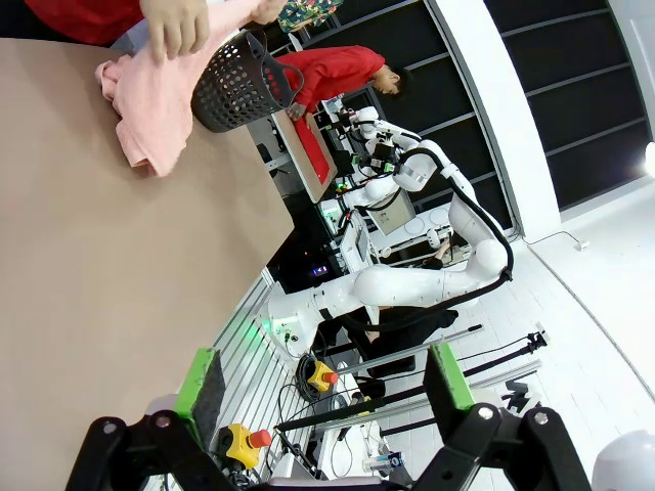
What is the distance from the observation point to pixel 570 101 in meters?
3.933

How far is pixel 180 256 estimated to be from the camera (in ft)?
2.019

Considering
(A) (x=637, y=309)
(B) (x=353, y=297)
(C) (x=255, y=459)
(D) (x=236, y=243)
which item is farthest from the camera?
(A) (x=637, y=309)

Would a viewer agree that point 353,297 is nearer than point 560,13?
Yes

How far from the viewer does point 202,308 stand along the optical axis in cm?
62.1

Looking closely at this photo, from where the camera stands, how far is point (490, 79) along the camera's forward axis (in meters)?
4.017

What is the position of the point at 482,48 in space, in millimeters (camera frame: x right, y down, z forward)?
(1943, -2530, 3872)

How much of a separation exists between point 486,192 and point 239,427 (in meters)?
4.996

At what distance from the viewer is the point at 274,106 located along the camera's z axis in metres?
0.866

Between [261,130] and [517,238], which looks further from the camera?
[517,238]

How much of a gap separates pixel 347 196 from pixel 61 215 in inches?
73.37

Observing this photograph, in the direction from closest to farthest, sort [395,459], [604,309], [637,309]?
[395,459], [637,309], [604,309]

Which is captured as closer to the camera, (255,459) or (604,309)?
(255,459)

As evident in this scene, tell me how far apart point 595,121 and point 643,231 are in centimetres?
175.3

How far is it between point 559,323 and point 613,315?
1.815 ft

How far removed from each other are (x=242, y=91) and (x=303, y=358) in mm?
814

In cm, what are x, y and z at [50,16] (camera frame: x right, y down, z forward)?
(-49.1, -41.7, 42.6)

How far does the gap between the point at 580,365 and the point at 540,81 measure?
3563 millimetres

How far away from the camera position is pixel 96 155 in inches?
19.10

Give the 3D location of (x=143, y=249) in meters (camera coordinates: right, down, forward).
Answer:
(-0.285, -0.003, 0.531)

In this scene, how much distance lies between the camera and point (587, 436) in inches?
69.50

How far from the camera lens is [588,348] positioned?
2.449 metres

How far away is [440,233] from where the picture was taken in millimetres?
2982
